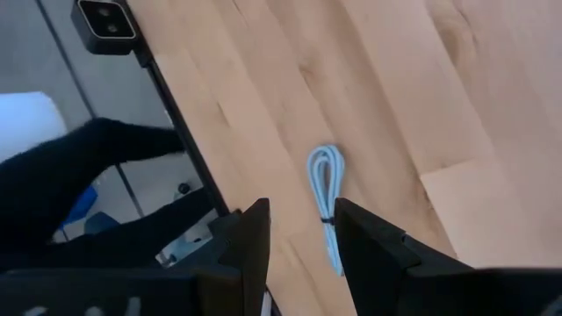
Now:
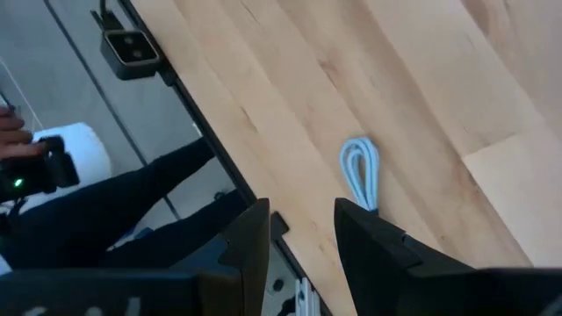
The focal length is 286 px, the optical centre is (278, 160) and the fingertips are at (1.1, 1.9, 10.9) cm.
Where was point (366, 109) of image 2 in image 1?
[338, 117]
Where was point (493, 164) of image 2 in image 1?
[448, 185]
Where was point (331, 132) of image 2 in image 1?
[302, 136]
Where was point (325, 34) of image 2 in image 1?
[306, 38]
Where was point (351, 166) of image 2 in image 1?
[317, 172]
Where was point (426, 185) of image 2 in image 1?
[385, 198]
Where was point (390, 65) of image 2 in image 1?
[365, 78]
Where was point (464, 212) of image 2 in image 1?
[415, 227]
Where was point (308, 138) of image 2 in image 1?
[279, 139]
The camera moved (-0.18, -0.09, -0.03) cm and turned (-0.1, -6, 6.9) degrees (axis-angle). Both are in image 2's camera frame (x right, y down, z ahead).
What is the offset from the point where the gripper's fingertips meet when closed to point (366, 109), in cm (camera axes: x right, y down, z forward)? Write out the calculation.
In image 1: (338, 117)
Lens distortion: small
Corrected for the turn = (338, 117) rotated by (0.1, 6, -6.9) degrees = (364, 106)
Shift in y = 106 − 109 = -3 px, too small to triangulate
Estimated depth ≈ 21.7 cm
Right of the camera = (x − centre x) × depth ÷ focal length = (366 − 278) × 21.7 ÷ 286 = 6.7 cm
Down from the camera = (y − centre y) × depth ÷ focal length = (109 − 160) × 21.7 ÷ 286 = -3.9 cm
Offset = (right, down, depth) − fingertips = (6.7, -3.9, 21.7) − (1.1, 1.9, 10.9) = (5.6, -5.8, 10.8) cm
Is that point where the fingertips would close? no
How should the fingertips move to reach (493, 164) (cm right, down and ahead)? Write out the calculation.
In image 1: (448, 185)
Lens distortion: small
Corrected for the turn = (448, 185) rotated by (0.1, 6, -6.9) degrees = (493, 162)
Shift in y = 162 − 164 = -2 px, too small to triangulate
Estimated depth ≈ 18.1 cm
Right of the camera ≈ 13.8 cm
Down from the camera ≈ 0.3 cm
Offset = (right, down, depth) − fingertips = (13.8, 0.3, 18.1) − (1.1, 1.9, 10.9) = (12.7, -1.6, 7.2) cm
Is that point where the fingertips would close? no
